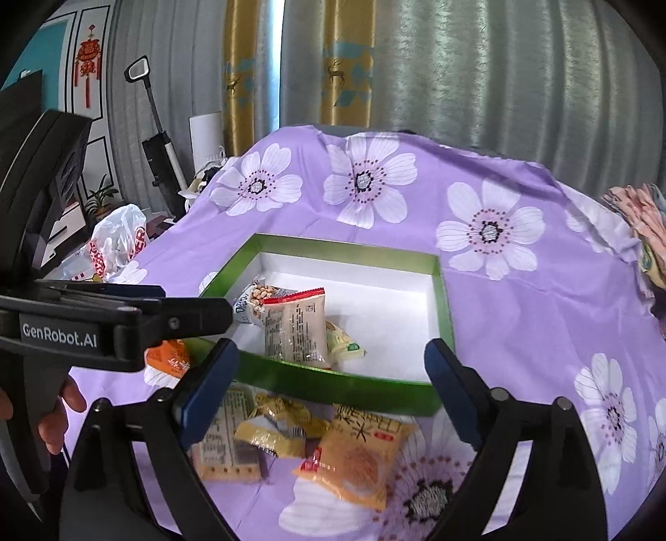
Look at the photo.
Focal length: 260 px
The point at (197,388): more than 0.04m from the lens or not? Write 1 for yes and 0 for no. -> 1
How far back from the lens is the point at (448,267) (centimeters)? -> Approx. 43.4cm
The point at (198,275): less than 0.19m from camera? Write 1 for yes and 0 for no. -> 0
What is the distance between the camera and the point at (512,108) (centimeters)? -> Approx. 62.5cm
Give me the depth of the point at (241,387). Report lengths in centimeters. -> Approx. 24.4cm
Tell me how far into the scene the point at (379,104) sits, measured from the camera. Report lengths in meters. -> Approx. 0.837m
